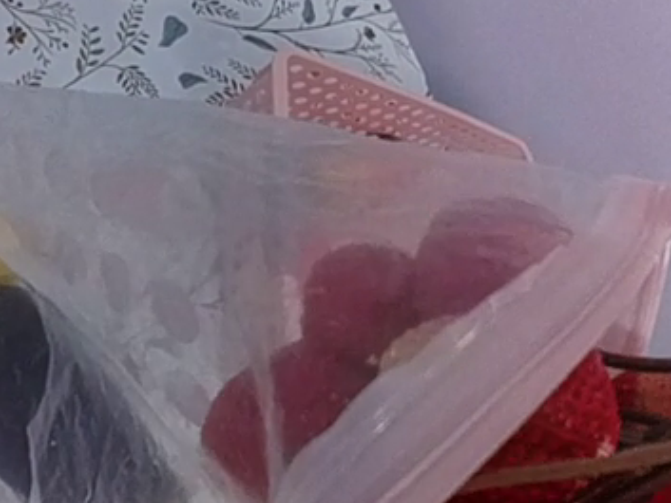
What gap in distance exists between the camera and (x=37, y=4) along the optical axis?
356 mm

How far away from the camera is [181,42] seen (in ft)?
1.411

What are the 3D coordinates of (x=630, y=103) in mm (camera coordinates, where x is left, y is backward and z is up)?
(-279, -558, 135)

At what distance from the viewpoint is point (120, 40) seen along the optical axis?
0.394m

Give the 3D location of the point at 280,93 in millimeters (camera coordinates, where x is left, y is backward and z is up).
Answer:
(32, -372, 93)

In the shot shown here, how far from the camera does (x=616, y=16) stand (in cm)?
53.5

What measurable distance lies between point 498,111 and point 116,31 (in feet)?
1.319

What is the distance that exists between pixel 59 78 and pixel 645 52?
19.34 inches

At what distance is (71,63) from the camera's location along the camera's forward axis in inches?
14.42

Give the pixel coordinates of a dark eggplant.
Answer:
[38, 429]

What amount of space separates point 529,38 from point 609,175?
155 mm

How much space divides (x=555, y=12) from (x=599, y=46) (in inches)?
2.13

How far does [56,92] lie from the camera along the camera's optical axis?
1.148ft

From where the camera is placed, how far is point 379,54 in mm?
586

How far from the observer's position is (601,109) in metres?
0.578
